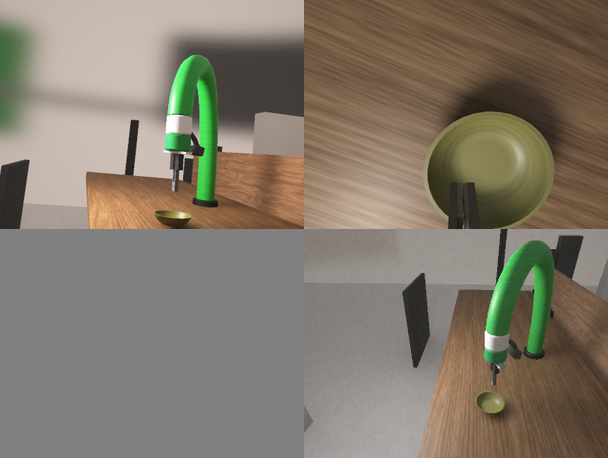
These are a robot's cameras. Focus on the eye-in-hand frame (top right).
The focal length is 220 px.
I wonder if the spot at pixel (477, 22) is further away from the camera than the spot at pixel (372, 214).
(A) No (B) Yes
(A) No
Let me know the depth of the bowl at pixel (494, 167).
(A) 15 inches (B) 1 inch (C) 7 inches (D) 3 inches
(C) 7 inches
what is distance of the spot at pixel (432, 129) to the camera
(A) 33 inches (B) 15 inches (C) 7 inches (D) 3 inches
(C) 7 inches
